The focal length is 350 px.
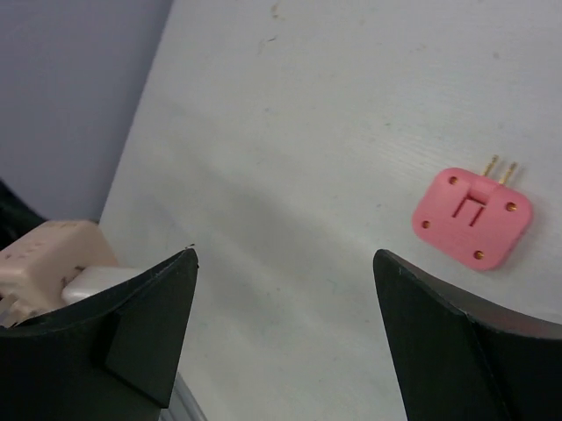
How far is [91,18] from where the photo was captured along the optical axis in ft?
1.877

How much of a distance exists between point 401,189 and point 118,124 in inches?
23.59

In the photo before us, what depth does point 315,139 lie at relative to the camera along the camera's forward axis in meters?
0.345

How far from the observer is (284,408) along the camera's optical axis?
1.065 ft

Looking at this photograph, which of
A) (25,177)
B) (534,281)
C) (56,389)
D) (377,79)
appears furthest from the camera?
(25,177)

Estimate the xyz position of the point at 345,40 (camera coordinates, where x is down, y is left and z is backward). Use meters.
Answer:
(-0.173, -0.057, -0.338)

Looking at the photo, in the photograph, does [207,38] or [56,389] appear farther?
[207,38]

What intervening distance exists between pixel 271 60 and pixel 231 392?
14.95 inches

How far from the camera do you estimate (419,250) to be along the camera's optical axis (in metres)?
0.262

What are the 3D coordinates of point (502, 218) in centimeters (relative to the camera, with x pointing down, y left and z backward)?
(0.2, -13.5, -21.5)

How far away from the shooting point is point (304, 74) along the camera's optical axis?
1.209 ft

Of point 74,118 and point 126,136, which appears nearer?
point 74,118

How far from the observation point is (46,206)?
65.3 centimetres

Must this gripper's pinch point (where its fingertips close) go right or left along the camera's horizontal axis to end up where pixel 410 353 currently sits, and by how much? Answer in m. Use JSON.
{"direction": "right", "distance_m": 0.039}

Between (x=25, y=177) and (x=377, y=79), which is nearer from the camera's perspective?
(x=377, y=79)

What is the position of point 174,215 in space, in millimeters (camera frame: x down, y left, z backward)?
(-1, 165, -502)

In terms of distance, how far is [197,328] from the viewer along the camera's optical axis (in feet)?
1.409

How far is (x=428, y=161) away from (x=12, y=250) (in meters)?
0.298

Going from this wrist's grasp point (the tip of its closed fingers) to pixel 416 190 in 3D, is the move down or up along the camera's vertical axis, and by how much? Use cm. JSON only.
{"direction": "up", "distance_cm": 3.8}

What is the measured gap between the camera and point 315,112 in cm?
35.0

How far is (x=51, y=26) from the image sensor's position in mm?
544

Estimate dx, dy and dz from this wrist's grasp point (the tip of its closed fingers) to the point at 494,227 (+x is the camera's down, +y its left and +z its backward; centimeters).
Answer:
(-1.1, -13.2, -6.7)

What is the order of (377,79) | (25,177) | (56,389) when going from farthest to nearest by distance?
(25,177) → (377,79) → (56,389)

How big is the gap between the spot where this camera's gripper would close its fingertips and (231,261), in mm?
265

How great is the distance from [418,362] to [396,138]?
22.4cm

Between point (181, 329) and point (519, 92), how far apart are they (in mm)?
256

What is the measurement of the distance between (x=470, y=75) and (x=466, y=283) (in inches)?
6.03
